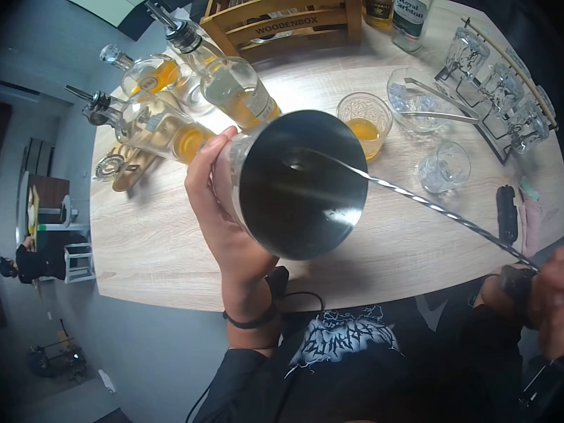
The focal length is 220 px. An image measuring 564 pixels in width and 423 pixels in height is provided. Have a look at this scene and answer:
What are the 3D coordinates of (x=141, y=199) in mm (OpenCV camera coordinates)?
(-365, -33, 476)

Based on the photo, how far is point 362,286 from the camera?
1.106 feet

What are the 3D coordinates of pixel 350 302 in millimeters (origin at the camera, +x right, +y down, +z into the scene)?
(122, 158, 340)

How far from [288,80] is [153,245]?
483 millimetres

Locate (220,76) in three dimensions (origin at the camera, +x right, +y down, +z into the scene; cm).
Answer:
(-9.9, -22.4, 29.6)

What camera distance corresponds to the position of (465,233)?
0.29 meters

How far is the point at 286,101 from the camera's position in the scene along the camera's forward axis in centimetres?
39.0

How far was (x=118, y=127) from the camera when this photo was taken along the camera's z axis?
0.794ft

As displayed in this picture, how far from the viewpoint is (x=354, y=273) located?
343 mm

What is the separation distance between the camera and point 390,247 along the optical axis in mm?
328

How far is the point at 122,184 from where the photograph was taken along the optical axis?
0.46 metres

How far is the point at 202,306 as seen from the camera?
41.9cm

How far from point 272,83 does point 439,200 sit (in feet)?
1.30

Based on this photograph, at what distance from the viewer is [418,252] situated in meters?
0.32

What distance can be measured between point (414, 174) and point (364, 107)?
0.473ft
